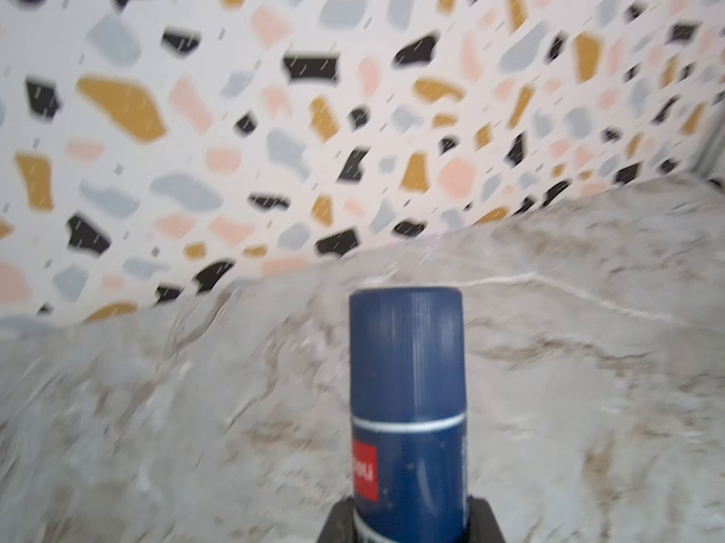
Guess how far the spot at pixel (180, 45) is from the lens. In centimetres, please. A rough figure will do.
36 centimetres, roughly.

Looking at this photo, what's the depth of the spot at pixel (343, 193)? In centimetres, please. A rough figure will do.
49 centimetres.

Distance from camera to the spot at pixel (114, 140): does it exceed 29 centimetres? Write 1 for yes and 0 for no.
1

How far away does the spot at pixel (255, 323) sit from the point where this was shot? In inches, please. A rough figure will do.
17 inches or so.

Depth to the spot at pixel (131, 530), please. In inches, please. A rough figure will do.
The spot at pixel (131, 530) sits about 12 inches away.

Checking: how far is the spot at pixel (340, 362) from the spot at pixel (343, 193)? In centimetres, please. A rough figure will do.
That's roughly 19 centimetres.

